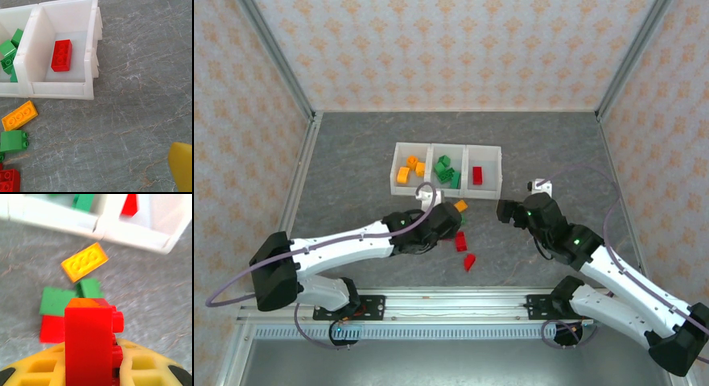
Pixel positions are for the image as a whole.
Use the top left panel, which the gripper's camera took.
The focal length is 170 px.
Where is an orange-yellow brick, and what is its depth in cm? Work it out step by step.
Position in the image: (20, 115)
Edges: (4, 127), (34, 106)
Span in the image = √((34 - 4)² + (127 - 106)²) = 37 px
True span ≈ 6.7 cm
Distance = focal length · true span / span in the image = 170 · 6.7 / 37 = 30.8 cm
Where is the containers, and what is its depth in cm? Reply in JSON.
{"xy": [55, 89], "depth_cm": 28.1}
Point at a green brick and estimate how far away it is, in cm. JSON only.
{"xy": [14, 141], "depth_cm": 27.6}
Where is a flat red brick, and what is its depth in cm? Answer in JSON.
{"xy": [7, 181], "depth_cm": 25.4}
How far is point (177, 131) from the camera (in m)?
0.245
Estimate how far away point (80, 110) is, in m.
0.297
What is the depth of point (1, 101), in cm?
34.8
